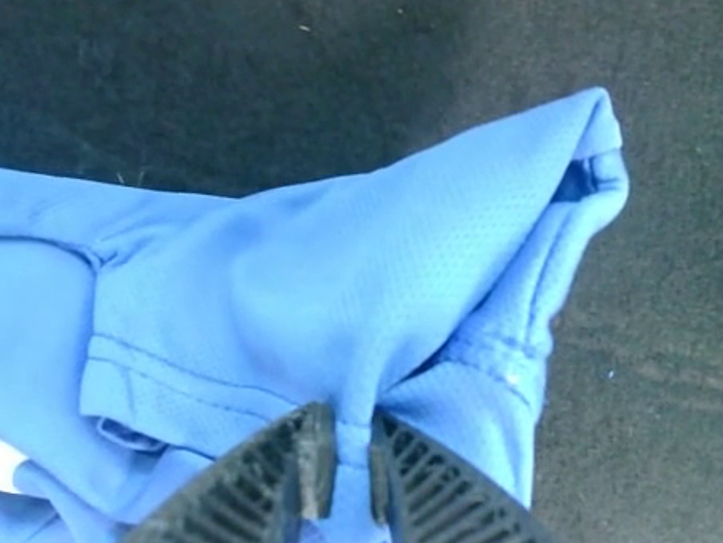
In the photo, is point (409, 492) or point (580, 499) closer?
point (409, 492)

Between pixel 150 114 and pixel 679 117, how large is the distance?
0.141 meters

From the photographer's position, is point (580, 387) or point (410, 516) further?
point (580, 387)

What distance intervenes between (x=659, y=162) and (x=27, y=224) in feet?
0.524

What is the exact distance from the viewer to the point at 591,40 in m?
0.195

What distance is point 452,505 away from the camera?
10.1cm

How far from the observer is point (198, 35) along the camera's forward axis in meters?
0.193

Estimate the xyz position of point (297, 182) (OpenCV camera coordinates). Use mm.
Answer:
(-17, -23, 194)

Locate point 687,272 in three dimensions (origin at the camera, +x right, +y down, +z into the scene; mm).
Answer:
(91, 0, 197)

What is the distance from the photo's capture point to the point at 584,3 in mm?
195

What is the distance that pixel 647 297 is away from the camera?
0.645ft

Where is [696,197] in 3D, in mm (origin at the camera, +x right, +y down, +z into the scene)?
(93, -21, 197)

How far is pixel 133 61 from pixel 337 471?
0.123 meters

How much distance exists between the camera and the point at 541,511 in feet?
0.646

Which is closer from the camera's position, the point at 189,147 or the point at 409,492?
the point at 409,492

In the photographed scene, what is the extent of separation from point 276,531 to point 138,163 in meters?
0.123

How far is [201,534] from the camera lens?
0.312ft

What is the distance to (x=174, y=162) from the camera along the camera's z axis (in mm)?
194

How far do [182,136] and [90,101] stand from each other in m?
0.025

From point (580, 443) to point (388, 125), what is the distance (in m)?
0.102

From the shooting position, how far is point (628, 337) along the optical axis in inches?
7.75
